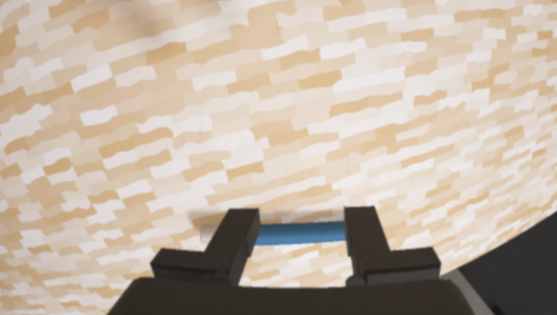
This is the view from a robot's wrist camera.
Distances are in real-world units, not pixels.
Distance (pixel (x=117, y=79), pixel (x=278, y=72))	10 centimetres
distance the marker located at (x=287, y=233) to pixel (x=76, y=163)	16 centimetres
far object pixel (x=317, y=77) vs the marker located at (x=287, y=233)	the marker located at (x=287, y=233)
